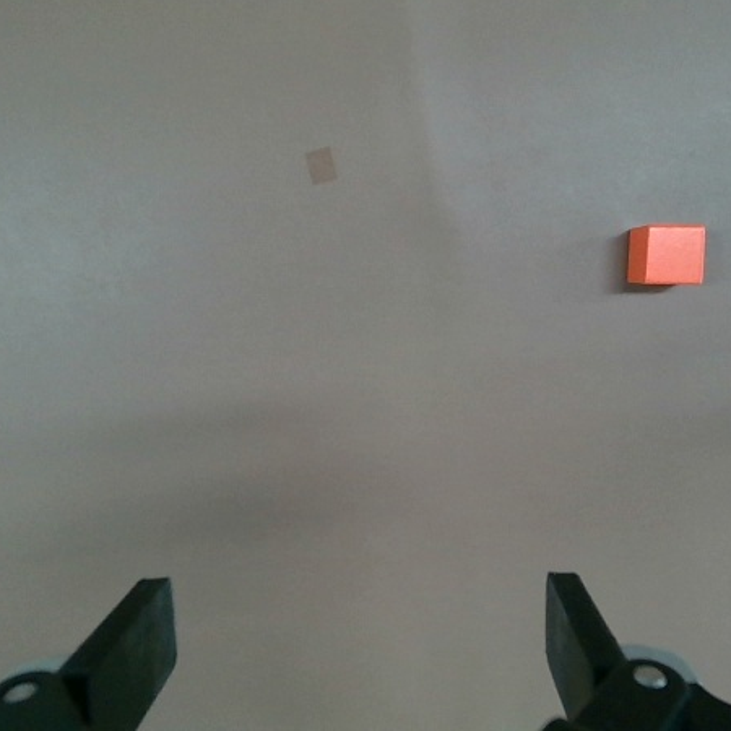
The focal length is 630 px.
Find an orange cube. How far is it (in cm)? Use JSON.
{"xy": [666, 252], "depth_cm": 52.2}
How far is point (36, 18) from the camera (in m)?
0.555
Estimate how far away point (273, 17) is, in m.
0.551
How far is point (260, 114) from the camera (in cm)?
56.1
